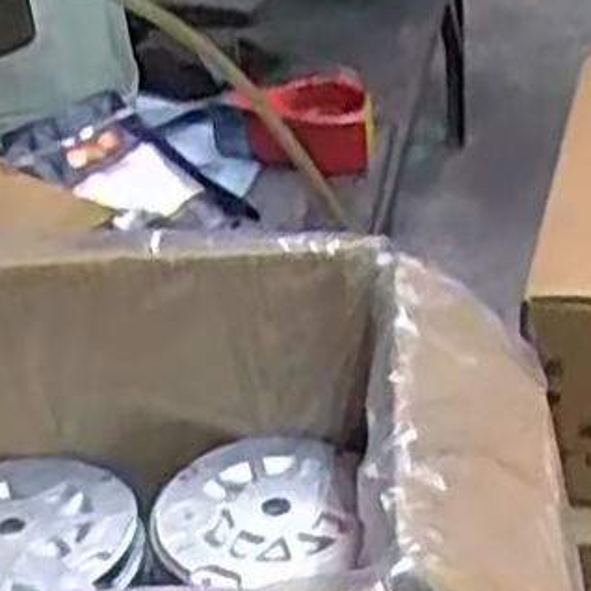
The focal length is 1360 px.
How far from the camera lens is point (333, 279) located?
722 mm

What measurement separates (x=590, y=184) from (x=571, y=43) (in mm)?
1324

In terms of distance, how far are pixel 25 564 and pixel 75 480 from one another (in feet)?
0.24

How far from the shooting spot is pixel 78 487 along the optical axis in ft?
2.59

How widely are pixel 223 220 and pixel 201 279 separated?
0.38 metres

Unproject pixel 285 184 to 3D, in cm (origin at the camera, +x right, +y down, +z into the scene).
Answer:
(-0.8, -9.5, 117.5)

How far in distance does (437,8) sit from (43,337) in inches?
55.95

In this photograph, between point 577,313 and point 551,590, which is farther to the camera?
point 577,313

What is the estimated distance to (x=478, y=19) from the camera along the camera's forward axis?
9.328 ft

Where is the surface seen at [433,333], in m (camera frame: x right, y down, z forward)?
(0.070, 0.019, 0.681)

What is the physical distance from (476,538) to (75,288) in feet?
0.81

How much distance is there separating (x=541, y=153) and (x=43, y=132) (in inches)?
57.02

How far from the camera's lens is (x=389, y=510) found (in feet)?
1.89

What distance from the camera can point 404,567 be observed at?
1.774 ft

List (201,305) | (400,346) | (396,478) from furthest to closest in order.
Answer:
(201,305), (400,346), (396,478)

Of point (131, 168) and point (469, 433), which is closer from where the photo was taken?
point (469, 433)

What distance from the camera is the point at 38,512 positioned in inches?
30.85

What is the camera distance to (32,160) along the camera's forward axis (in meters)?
1.12

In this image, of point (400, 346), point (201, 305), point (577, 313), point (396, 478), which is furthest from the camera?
point (577, 313)

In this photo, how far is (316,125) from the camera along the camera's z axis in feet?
3.79

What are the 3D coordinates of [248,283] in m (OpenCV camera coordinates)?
(-0.025, -0.006, 0.731)

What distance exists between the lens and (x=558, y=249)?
1089 mm

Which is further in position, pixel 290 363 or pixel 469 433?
pixel 290 363
